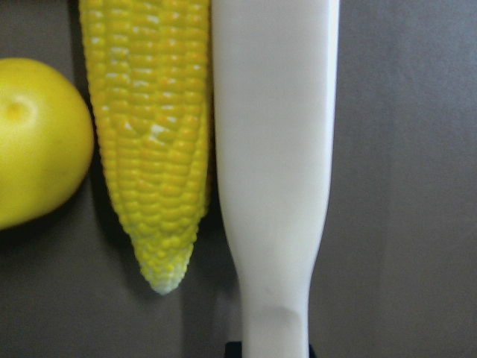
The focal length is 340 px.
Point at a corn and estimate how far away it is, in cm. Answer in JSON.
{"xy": [146, 48], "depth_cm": 11.6}
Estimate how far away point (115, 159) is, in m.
0.13
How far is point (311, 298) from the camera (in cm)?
20.1
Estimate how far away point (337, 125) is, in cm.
18.3
